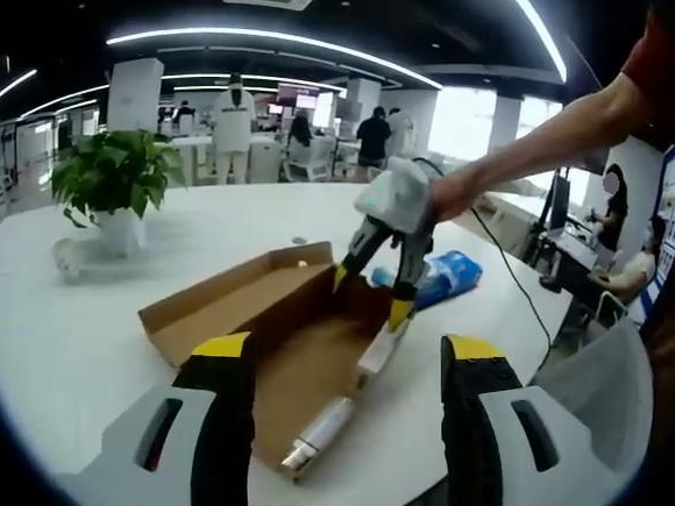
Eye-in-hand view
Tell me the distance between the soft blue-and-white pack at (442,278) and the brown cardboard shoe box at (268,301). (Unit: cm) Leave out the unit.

34.8

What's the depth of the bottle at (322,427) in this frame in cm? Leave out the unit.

21.9

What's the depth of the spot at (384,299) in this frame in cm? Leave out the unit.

37.8

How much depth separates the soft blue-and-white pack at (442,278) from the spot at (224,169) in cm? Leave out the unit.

203.7

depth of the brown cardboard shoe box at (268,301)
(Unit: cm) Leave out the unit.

31.4

